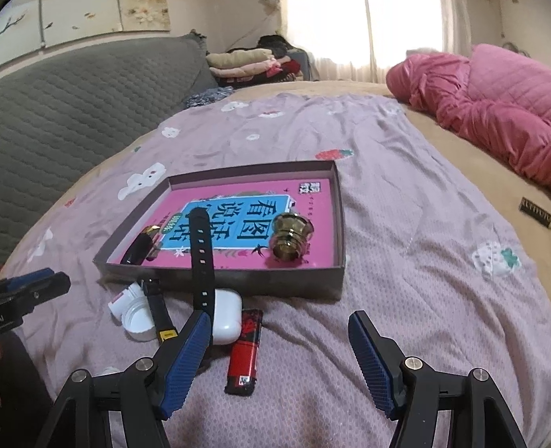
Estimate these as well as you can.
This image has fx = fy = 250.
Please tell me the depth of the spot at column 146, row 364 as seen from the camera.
Looking through the camera, the spot at column 146, row 364 is about 6.6 cm away.
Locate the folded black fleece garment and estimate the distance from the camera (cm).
There isn't a folded black fleece garment in this view.
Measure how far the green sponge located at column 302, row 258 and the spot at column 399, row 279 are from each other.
I can't see the green sponge here.
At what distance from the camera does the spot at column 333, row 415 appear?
The camera is separated from the spot at column 333, row 415 by 12.9 cm.
